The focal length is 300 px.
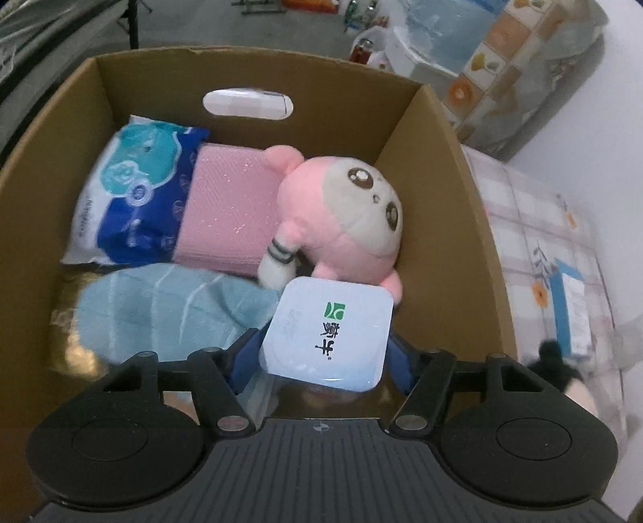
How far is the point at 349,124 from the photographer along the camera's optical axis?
0.25 metres

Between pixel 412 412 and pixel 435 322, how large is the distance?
0.387ft

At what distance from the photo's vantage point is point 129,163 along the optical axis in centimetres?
18.1

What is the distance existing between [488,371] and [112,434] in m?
0.10

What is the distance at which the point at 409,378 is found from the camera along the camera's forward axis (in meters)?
0.10

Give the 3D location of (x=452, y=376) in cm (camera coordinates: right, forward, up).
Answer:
(4.0, 8.2, -3.4)

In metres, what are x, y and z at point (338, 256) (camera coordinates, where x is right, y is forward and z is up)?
(0.009, 0.188, 0.006)

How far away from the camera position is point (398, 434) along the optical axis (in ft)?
0.20

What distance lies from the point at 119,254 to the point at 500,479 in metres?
0.23

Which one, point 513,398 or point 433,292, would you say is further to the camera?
point 433,292

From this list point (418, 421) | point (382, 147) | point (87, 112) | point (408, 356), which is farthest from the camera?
point (382, 147)

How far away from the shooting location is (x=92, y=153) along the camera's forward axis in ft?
0.60

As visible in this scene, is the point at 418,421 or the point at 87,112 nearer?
the point at 418,421

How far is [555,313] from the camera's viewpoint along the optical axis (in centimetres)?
29.3

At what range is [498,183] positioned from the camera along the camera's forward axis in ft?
1.15

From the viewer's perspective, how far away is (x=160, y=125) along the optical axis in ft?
0.69

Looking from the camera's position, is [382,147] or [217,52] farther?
[382,147]

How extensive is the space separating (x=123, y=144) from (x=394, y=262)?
0.23 metres

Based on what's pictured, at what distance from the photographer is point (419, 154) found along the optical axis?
0.21 meters

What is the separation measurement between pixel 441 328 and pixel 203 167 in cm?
20.5

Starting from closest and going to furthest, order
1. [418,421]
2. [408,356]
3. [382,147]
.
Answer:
[418,421], [408,356], [382,147]

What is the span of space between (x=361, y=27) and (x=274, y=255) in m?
1.91

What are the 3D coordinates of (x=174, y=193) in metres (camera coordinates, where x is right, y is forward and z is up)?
(-0.108, 0.197, 0.052)
